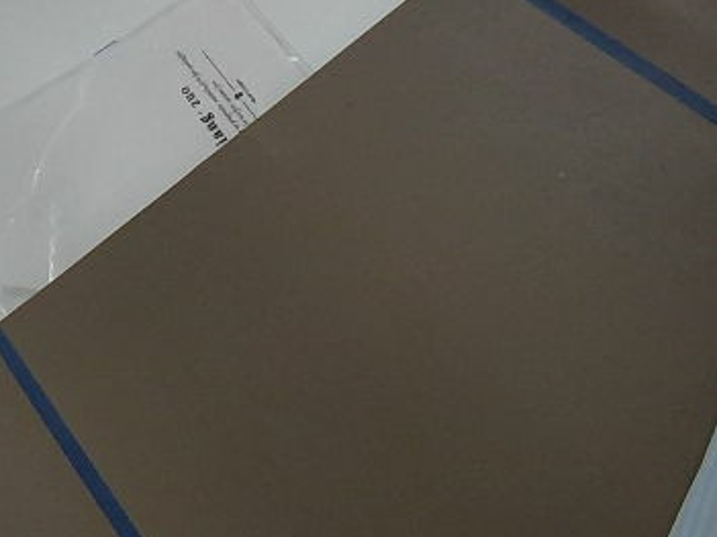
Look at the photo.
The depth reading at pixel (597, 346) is 49.9 cm.
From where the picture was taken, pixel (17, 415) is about 55.2 cm away.
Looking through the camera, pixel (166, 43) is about 83.3 cm away.
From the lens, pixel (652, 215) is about 53.1 cm away.
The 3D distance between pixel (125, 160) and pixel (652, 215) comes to 43.0 cm.
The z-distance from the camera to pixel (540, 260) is 53.1 cm.
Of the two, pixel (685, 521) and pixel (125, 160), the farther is pixel (125, 160).
